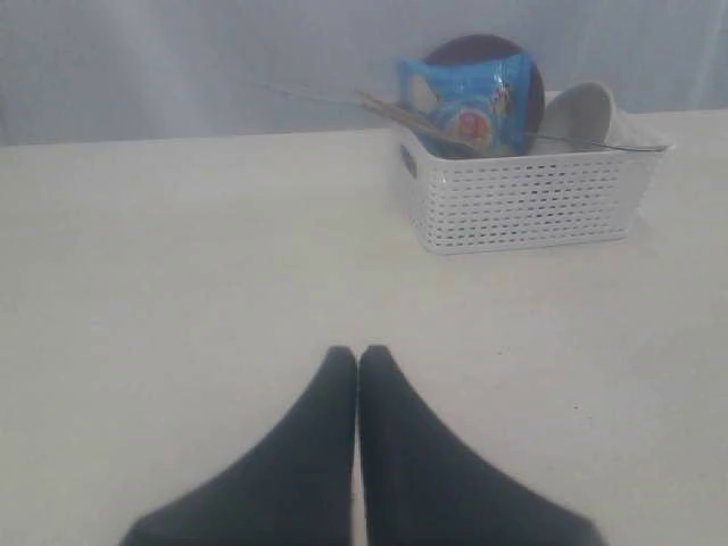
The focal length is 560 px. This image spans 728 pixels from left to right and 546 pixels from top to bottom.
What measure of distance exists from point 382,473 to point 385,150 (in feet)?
1.944

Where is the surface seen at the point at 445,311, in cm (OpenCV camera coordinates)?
(6.1, 4.6, 40.8)

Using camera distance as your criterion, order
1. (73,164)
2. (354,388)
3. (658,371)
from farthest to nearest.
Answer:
(73,164)
(658,371)
(354,388)

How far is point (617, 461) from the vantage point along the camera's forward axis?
1.019ft

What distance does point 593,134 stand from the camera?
48.5 centimetres

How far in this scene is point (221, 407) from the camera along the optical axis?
0.328 meters

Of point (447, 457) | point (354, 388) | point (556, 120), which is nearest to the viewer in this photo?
point (447, 457)

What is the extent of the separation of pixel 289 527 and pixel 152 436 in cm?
28.9

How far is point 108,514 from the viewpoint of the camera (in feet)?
0.894

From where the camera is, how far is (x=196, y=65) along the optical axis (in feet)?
2.039

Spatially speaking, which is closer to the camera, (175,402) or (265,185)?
(175,402)

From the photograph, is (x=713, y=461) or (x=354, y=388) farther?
(x=713, y=461)

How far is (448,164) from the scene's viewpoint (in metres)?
0.412

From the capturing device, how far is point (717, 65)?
2.516 ft

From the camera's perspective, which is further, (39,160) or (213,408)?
(39,160)

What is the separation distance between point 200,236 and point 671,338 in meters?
0.372

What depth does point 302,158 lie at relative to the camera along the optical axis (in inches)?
24.26

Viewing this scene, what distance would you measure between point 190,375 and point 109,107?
405 millimetres

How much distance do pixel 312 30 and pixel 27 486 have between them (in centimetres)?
51.2

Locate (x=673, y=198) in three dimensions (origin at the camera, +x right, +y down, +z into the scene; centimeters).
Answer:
(31.9, -5.0, 57.8)

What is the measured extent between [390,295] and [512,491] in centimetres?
35.9

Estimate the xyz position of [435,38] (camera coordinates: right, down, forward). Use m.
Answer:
(0.086, -0.247, 0.663)

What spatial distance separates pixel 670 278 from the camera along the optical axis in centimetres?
45.9
